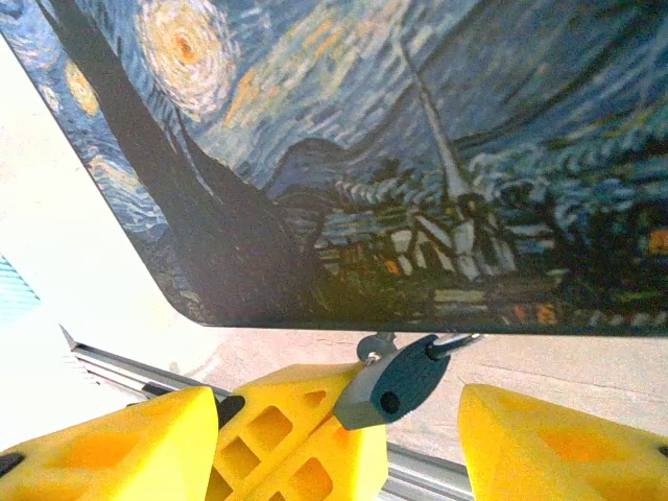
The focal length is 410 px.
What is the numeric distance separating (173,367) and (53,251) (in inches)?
6.76

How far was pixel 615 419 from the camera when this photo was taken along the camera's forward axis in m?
0.169

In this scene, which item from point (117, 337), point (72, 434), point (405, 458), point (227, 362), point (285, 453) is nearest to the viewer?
point (72, 434)

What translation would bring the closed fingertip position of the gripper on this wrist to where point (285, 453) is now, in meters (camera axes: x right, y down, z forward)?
(-0.014, 0.021, 0.020)

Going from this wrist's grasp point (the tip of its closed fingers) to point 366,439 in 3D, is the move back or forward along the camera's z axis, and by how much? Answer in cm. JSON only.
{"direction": "forward", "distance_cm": 2.1}

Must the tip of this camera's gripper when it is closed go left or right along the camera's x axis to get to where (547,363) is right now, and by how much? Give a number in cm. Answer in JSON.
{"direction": "right", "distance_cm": 9.0}

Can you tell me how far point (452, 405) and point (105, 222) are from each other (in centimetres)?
27.8

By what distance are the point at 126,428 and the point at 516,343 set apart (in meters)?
0.154

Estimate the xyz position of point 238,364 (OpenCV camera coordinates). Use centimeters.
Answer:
(-7.5, 9.3, 33.8)

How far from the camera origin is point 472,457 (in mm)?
85

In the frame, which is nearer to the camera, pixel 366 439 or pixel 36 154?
pixel 366 439

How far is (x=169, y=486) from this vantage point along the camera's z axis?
0.228ft

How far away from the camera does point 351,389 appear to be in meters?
0.108

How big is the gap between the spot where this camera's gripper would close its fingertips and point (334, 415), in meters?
0.022

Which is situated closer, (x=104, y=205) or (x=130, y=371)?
(x=104, y=205)

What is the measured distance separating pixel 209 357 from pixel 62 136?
0.207 m

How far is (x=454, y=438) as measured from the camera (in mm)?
239

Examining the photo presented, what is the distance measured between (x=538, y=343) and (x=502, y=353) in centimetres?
1.8

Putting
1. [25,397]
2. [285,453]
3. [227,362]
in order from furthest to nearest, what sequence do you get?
[25,397] → [227,362] → [285,453]

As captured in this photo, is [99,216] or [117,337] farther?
[117,337]

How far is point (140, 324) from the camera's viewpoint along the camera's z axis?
407mm

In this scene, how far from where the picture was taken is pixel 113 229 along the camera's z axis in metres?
0.314

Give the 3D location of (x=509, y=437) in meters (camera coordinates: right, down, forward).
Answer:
(0.030, 0.031, 0.067)

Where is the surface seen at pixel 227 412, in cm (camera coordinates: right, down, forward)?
(-3.0, 4.8, 12.1)

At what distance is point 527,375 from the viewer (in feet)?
0.592

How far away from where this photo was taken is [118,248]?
33.0 centimetres

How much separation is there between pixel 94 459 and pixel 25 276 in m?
0.590
